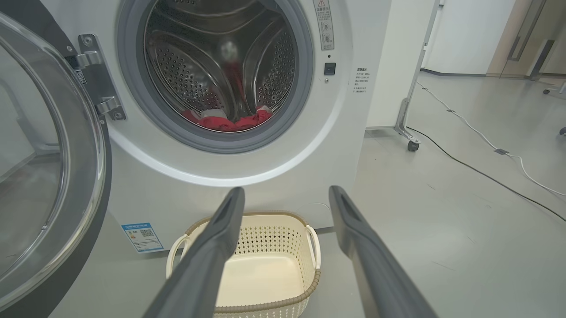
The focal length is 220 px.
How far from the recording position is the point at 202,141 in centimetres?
44.6

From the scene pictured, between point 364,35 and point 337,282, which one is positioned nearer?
point 364,35

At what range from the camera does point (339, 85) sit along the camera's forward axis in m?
0.414

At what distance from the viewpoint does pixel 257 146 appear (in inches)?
18.71

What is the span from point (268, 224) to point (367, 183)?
0.547 meters

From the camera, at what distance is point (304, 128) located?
46.0cm

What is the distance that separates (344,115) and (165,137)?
1.193 ft

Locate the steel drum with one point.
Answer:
(220, 66)

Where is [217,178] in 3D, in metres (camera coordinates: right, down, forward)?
(-0.150, 0.023, 0.494)

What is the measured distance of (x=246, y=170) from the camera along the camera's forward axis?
1.624ft

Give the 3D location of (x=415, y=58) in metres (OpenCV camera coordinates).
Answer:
(0.616, -0.516, 0.980)

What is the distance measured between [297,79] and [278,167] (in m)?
0.195

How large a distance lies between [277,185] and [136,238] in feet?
1.247

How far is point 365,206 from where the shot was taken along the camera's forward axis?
79.7 cm

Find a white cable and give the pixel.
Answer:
(487, 140)

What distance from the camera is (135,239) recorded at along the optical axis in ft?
1.753

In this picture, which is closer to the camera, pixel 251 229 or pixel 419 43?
pixel 251 229

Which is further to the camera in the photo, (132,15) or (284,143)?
(284,143)

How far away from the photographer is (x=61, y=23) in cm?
29.3
